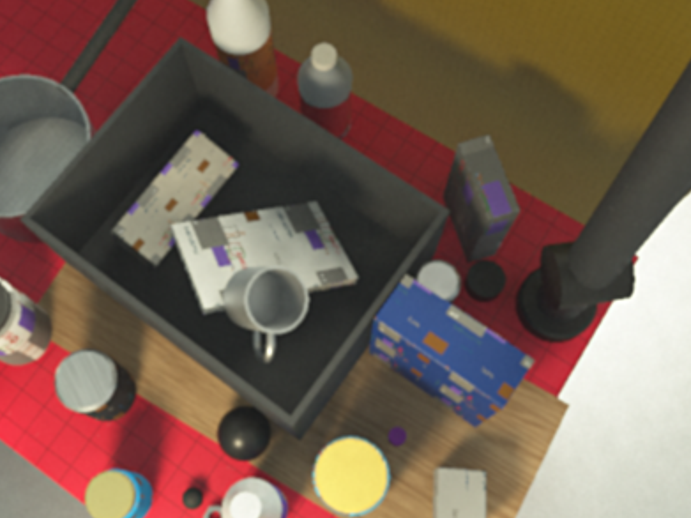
Query: From where this photo was taken, how far away is the bottle located at column 255, row 510? Report lengths in meters. Just the number.
Result: 0.845
Query: Compare the depth of the point at column 144, row 168 and the can located at column 94, row 386. Which is farther?
Result: point at column 144, row 168
Query: Could you tell me how far apart the box located at column 460, row 497 and the point at column 71, row 388 really are? Report lengths in meters. Just the number.
Result: 0.468
Query: how far apart the can located at column 94, row 386 and the bottle located at column 255, row 510
Report lengths in meters. Just the number.
Result: 0.252
Query: Which is at less depth: the point at column 71, row 388 or the point at column 462, row 43?
Result: point at column 71, row 388
Query: Which has the larger distance to the camera, the point at column 216, row 207 or the box located at column 460, row 497?
Result: point at column 216, row 207
Query: Estimate how far from the lens the point at column 320, row 92 is. Report lengths in meters. Just the number.
Result: 1.042
Query: Is distance camera to the point at column 117, row 198 smaller than 0.8 metres?
Result: no
